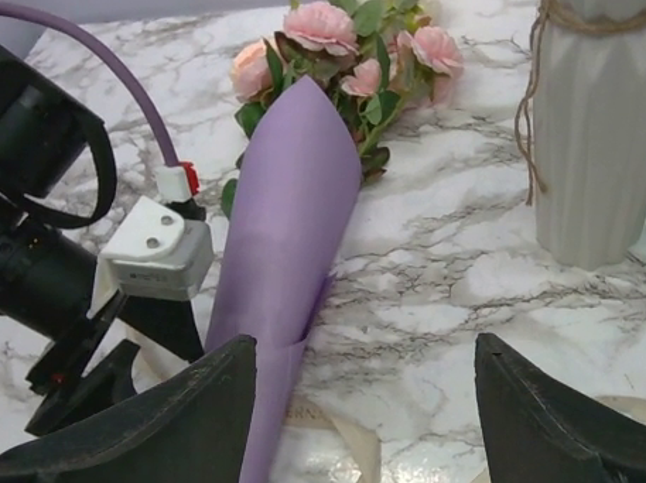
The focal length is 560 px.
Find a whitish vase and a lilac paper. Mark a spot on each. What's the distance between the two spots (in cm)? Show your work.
Whitish vase: at (602, 105), depth ≈ 29.0 cm
Lilac paper: at (298, 187), depth ≈ 44.6 cm
Difference across the image ≈ 18.5 cm
Depth difference = 44.6 - 29.0 = 15.6 cm
Distance = √(difference across the image² + depth difference²) = √(18.5² + 15.6²) = 24.2 cm
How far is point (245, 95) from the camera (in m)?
0.524
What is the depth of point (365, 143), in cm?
52.4
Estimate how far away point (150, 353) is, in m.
0.494
